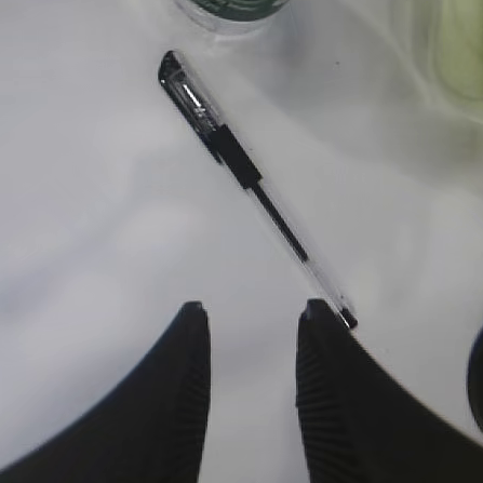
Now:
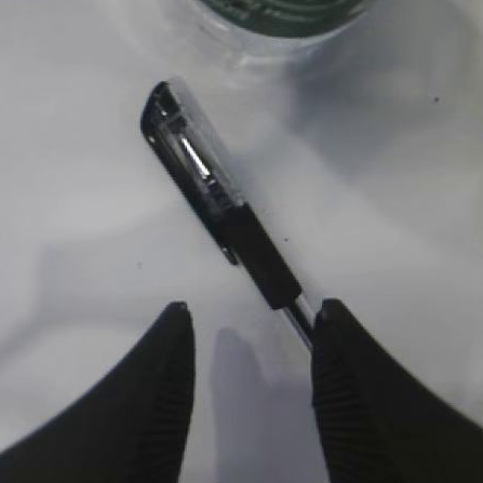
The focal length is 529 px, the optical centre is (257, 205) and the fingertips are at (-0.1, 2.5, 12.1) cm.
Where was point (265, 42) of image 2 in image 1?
[228, 24]
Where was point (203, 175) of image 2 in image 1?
[198, 107]
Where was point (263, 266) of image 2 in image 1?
[235, 161]
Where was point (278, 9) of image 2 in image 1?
[235, 3]
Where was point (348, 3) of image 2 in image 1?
out of view
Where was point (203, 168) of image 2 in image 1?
[197, 102]
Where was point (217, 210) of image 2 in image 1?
[207, 127]
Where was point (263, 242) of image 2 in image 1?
[235, 147]
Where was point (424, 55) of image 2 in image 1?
[328, 36]
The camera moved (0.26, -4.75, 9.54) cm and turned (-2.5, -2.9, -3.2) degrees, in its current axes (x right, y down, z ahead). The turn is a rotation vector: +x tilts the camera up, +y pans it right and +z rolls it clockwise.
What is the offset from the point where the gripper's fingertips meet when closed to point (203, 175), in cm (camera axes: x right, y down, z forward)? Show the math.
Match in image 1: (198, 107)
Lens distortion: small
Without the rotation = (198, 107) rotated by (2.5, 2.9, 3.2) degrees = (231, 81)
Disparity in y = 81 - 175 = -94 px
Pixels from centre = 81 - 205 = -124 px
Depth = (focal length * move down - pixels from centre * move ahead) / disparity = (529 * (-4.75) - (-124) * 9.54) / (-94) = (-2512.75 - (-1182.96)) / (-94) = -1329.79 / (-94) = 14.1 cm
Right of the camera = (x - centre x) * depth / focal length = (203 - 257) * 14.1 / 529 = -1.4 cm
Down from the camera = (y - centre y) * depth / focal length = (175 - 205) * 14.1 / 529 = -0.8 cm
From the fingertips = (right, down, depth) - fingertips = (-1.4, -0.8, 14.1) - (-0.1, 2.5, 12.1) = (-1.3, -3.3, 2.0) cm
Between the fingers? no
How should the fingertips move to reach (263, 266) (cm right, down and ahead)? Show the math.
Match in image 1: (235, 161)
Lens distortion: small
Without the rotation = (235, 161) rotated by (2.5, 2.9, 3.2) degrees = (265, 137)
Disparity in y = 137 - 266 = -129 px
Pixels from centre = 137 - 205 = -68 px
Depth = (focal length * move down - pixels from centre * move ahead) / disparity = (529 * (-4.75) - (-68) * 9.54) / (-129) = (-2512.75 - (-648.72)) / (-129) = -1864.03 / (-129) = 14.4 cm
Right of the camera = (x - centre x) * depth / focal length = (263 - 257) * 14.4 / 529 = 0.2 cm
Down from the camera = (y - centre y) * depth / focal length = (266 - 205) * 14.4 / 529 = 1.7 cm
From the fingertips = (right, down, depth) - fingertips = (0.2, 1.7, 14.4) - (-0.1, 2.5, 12.1) = (0.3, -0.8, 2.3) cm
Between the fingers? no
